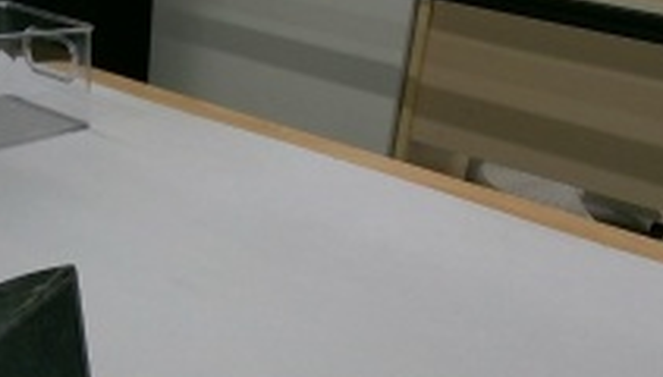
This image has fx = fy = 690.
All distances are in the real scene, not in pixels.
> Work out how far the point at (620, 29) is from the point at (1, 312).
approx. 1115mm
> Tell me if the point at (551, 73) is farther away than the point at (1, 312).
yes
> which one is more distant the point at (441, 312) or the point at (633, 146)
the point at (633, 146)
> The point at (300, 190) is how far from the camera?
approx. 459mm
